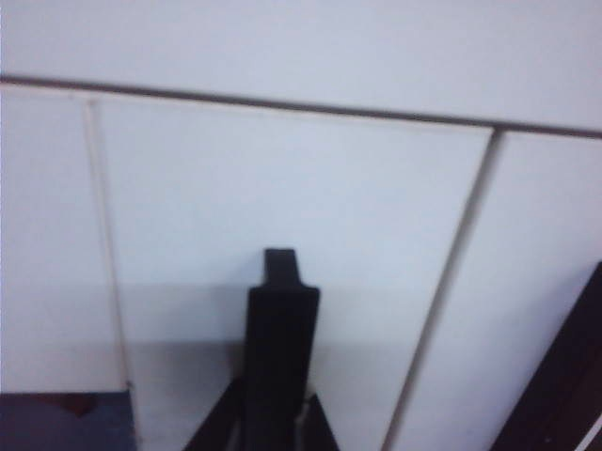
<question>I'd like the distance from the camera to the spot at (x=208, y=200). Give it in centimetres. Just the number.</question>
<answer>7.4</answer>
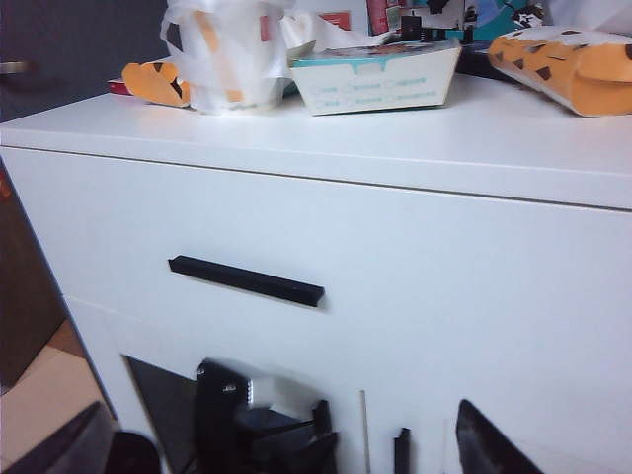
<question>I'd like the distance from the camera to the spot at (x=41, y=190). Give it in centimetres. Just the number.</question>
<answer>45.1</answer>
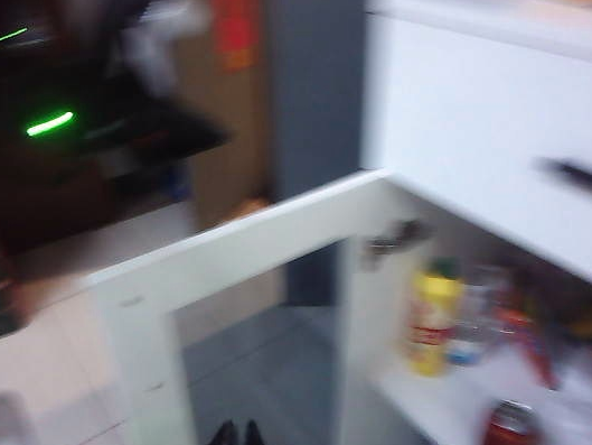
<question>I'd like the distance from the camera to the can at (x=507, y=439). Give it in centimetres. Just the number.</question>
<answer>67.3</answer>
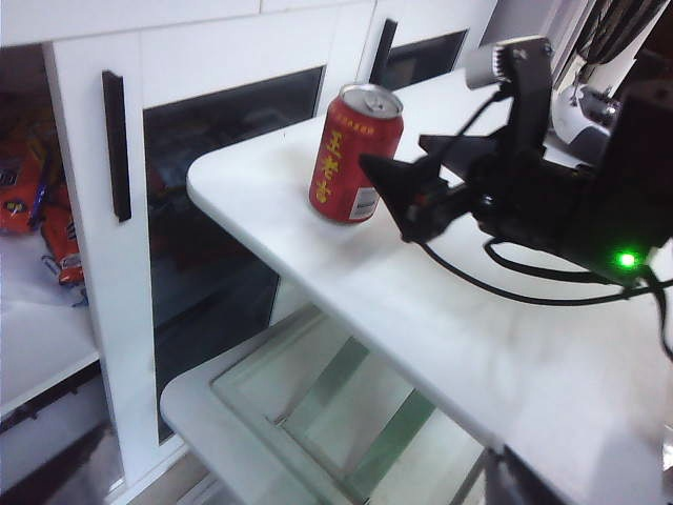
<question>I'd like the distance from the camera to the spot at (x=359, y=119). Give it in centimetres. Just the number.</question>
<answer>36.7</answer>
